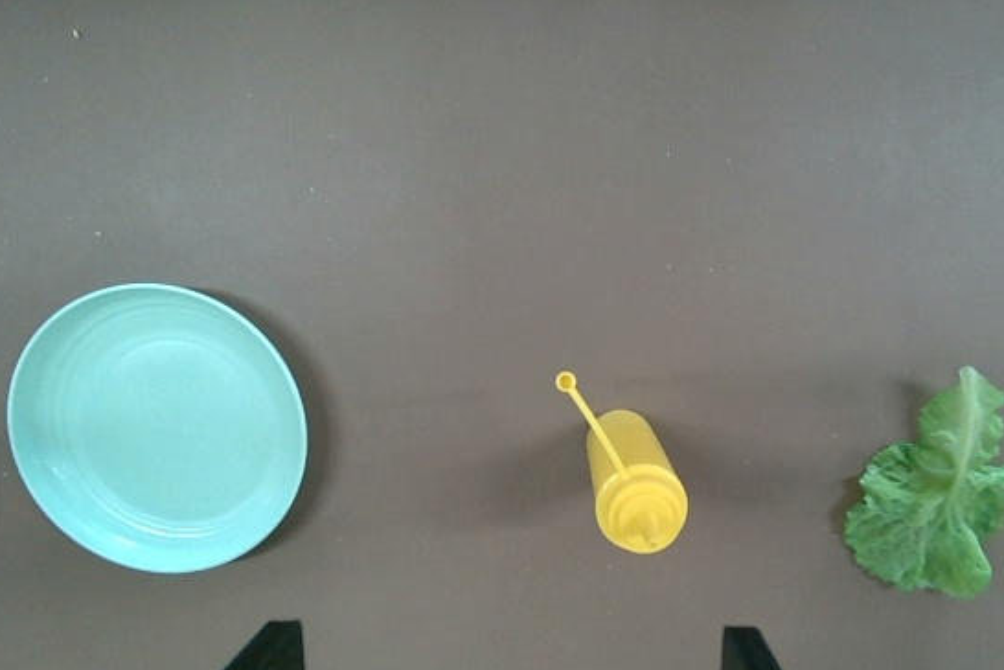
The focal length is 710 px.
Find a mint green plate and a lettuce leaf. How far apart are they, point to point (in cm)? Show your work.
Mint green plate: pixel (155, 415), depth ≈ 49.1 cm
Lettuce leaf: pixel (936, 490), depth ≈ 49.1 cm
Offset across the image ≈ 54.5 cm
Depth offset = 49.1 - 49.1 = 0.0 cm
Straight-line distance = sqrt(offset across the image^2 + depth offset^2) = sqrt(54.5^2 + 0.0^2) = 54.5 cm
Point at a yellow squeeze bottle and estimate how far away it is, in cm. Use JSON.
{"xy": [642, 507], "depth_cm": 35.2}
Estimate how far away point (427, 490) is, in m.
0.51
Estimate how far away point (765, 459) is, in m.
0.51
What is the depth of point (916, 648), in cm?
53.3
